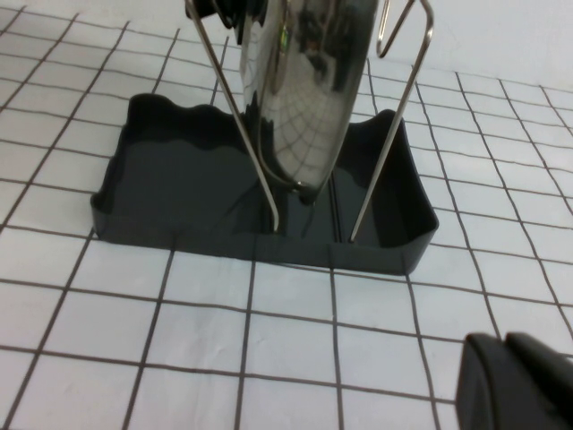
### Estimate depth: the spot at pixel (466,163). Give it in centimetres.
About 47.8 centimetres

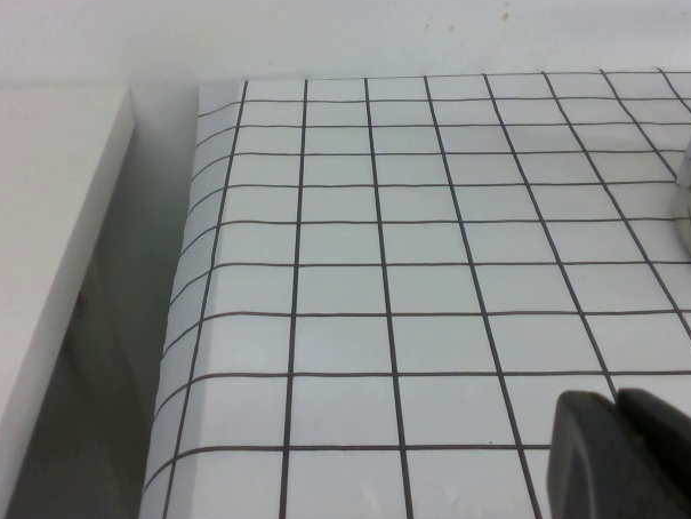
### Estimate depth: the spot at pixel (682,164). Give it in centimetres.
About 44.4 centimetres

